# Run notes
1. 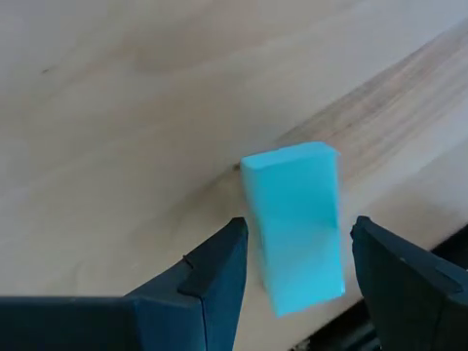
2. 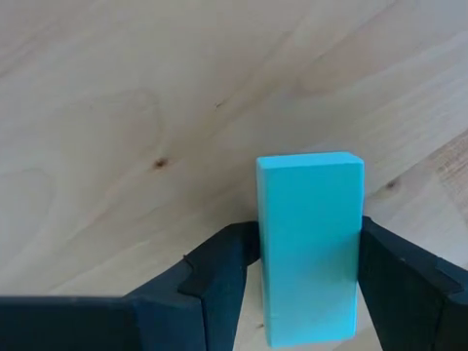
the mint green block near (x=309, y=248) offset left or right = 2 mm right
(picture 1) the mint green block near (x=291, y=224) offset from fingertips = 1 mm left, then 3 mm up, then 0 mm forward
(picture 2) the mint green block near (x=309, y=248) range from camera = 89 mm
